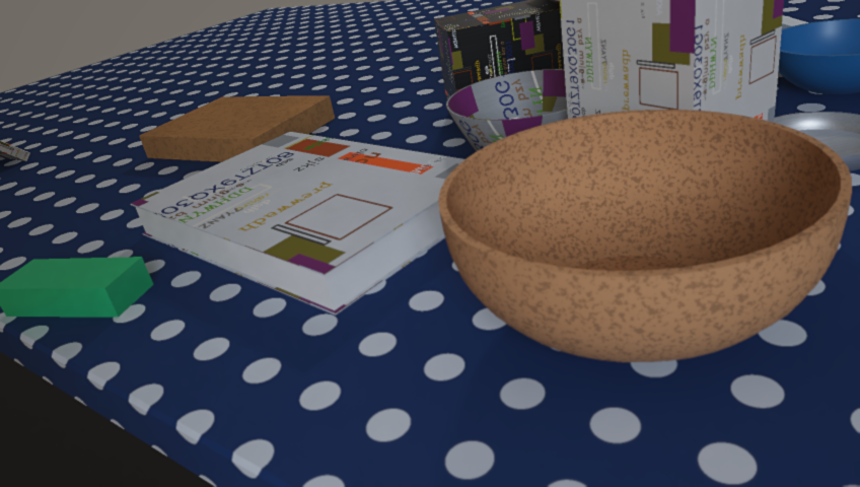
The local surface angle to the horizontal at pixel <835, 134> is 1 degree.
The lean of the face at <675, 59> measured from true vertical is 0 degrees.
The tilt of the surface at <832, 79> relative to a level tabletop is 54 degrees.
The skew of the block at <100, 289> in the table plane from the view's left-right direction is 14 degrees.
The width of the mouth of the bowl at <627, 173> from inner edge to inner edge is 14 cm.
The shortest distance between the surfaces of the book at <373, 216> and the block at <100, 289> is 3 cm.
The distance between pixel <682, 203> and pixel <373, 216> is 15 cm.
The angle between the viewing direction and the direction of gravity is 62 degrees.
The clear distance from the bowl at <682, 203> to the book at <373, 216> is 5 cm.
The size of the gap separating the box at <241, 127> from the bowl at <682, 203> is 26 cm.
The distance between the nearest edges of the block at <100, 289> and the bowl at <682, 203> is 18 cm.
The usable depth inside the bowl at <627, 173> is 6 cm.
